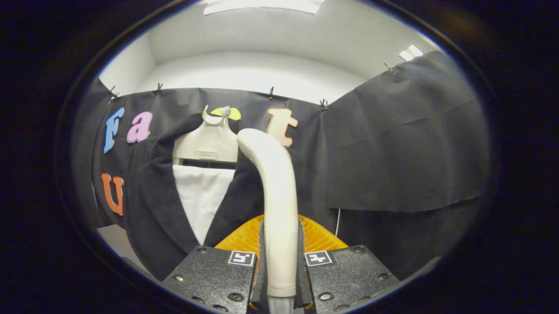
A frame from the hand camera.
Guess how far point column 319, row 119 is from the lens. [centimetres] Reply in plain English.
It's about 99.0 cm away.
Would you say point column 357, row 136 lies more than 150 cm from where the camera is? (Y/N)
N
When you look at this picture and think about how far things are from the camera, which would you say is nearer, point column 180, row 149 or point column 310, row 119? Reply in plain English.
Point column 180, row 149 is closest.
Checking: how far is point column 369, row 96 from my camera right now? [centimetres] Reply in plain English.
Point column 369, row 96 sits about 55.3 cm away.
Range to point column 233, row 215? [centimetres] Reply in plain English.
Close to 18.0 cm.
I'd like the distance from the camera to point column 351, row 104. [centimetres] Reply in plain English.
I'd say 69.5 cm.
